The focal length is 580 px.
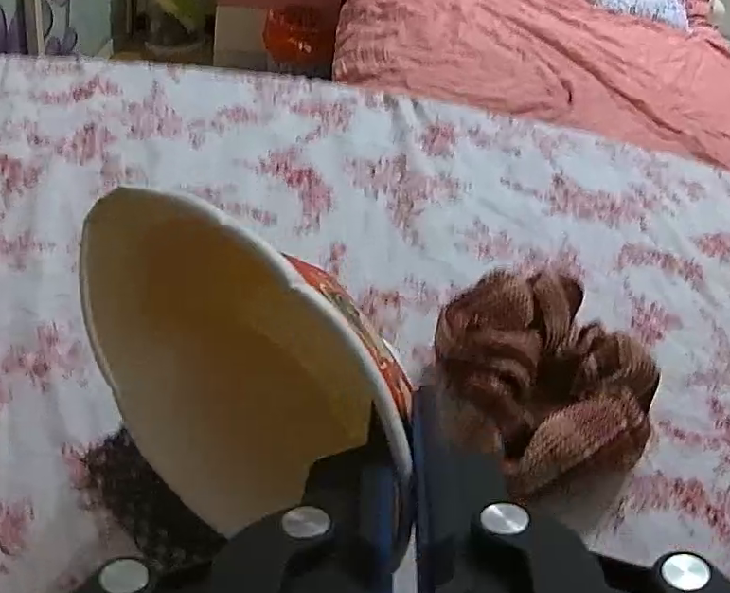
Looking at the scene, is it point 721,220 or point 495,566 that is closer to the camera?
point 495,566

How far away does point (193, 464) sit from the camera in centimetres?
13.4

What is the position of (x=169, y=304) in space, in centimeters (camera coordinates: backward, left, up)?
(-13.0, 4.5, -0.2)

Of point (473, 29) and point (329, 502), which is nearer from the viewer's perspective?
point (329, 502)

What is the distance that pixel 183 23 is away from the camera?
1.92 m

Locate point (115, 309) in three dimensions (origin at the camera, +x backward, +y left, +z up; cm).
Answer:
(-13.3, 6.1, -0.4)

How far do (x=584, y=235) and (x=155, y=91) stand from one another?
0.901 feet

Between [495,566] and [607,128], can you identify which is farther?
[607,128]

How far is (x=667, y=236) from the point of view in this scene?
321 millimetres

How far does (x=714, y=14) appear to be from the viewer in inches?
77.25

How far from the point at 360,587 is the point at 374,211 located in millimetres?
232

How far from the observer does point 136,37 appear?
202.0 centimetres

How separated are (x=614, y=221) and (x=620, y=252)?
0.097ft

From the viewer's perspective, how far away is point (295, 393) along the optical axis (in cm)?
13.1

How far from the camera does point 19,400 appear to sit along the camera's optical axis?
0.597 ft

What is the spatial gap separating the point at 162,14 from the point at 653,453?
2.23 metres

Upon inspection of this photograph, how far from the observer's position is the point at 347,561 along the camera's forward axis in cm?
7.4

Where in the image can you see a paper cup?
(219, 351)
